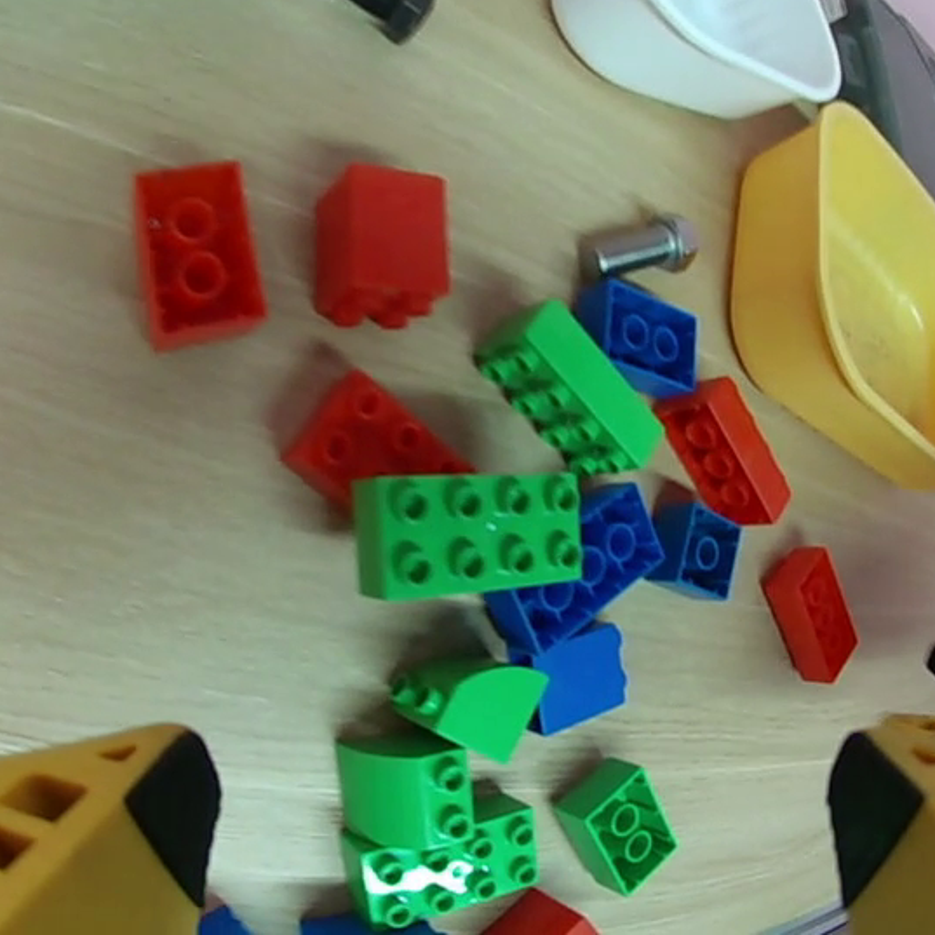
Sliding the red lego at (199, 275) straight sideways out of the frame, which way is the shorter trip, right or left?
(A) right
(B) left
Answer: B
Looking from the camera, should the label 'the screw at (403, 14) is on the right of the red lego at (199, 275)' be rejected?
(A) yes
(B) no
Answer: B
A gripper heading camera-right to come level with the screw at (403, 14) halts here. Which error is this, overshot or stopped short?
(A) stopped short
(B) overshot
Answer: B
